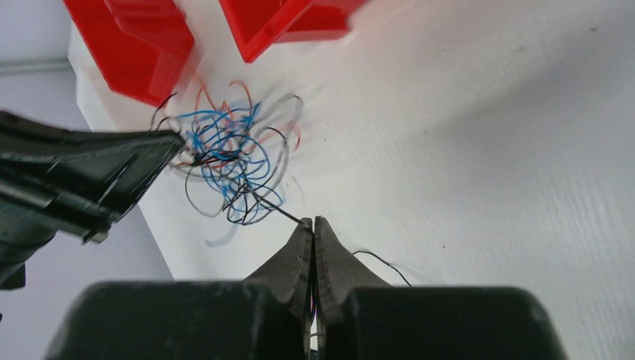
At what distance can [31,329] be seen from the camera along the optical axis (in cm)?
68.3

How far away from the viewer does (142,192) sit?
0.29m

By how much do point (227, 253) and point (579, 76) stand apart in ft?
1.62

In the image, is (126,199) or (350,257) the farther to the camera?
(126,199)

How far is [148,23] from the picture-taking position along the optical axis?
1.156ft

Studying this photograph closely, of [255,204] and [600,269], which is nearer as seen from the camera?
[600,269]

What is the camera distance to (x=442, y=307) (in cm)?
3.1

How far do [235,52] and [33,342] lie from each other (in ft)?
2.54

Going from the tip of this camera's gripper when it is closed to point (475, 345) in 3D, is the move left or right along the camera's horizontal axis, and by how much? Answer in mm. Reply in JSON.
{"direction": "right", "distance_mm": 16}

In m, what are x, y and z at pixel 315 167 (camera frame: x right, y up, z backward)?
(0.002, 0.012, -0.328)

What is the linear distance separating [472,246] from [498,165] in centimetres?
6.9

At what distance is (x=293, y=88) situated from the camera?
1.018 feet

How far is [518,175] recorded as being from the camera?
20.6 cm

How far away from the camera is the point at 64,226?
0.814 feet

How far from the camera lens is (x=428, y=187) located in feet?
0.83

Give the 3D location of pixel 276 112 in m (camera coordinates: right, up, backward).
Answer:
(-0.039, 0.069, -0.339)

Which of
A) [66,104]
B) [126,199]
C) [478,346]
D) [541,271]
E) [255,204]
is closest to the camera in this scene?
[478,346]

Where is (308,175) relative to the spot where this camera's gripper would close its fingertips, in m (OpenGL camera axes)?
(-0.004, 0.022, -0.189)

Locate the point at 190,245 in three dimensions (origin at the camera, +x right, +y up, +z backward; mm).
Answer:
(-238, -129, -624)

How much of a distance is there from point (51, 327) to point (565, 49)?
0.97 m

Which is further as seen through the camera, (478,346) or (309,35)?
(309,35)

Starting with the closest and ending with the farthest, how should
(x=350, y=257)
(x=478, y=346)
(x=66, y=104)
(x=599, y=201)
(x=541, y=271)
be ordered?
(x=478, y=346), (x=350, y=257), (x=599, y=201), (x=541, y=271), (x=66, y=104)

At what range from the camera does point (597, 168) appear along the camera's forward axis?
7.04 inches

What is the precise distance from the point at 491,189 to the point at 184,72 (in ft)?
1.29

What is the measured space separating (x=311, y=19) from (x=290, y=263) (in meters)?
0.18

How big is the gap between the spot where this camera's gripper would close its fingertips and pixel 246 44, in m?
0.13

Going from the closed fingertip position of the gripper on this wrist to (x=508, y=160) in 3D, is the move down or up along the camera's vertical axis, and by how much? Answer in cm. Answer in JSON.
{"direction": "up", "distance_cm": 2.9}
